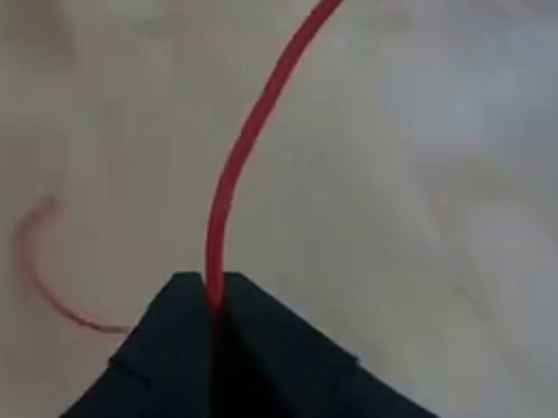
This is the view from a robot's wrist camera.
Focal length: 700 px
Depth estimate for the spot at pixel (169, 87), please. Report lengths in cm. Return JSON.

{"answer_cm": 30.1}

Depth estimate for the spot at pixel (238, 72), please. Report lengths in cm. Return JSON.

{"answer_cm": 31.6}

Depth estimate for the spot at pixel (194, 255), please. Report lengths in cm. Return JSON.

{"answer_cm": 26.3}

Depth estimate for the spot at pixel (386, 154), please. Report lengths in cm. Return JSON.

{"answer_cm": 31.4}

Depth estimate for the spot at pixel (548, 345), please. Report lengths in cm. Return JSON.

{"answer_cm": 28.6}

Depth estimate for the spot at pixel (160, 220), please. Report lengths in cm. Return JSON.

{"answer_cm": 26.6}

